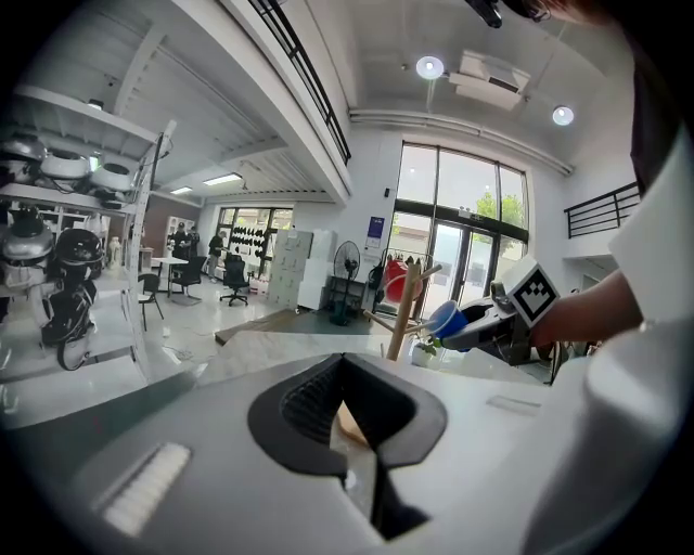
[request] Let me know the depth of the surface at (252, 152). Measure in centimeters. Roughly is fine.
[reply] 192cm
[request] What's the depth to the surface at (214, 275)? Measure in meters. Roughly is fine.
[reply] 4.34m
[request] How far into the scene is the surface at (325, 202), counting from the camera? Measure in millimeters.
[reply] 3727mm
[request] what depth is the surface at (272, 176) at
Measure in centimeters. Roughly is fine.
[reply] 308cm
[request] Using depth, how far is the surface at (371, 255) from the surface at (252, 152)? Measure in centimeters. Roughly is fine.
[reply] 288cm
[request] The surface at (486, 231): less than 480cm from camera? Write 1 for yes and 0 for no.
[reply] 1
